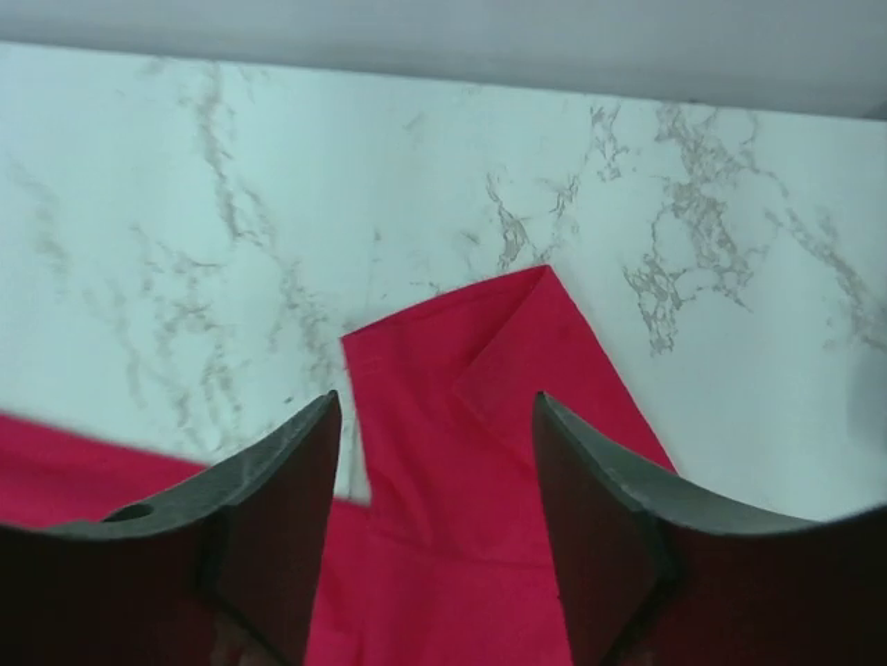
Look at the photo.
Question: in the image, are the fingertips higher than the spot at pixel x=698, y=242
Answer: No.

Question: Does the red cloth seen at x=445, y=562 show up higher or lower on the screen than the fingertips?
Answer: Lower.

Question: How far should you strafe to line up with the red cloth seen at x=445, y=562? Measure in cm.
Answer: 0.4 cm right.

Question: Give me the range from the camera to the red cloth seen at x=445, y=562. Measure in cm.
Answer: 26.2 cm.

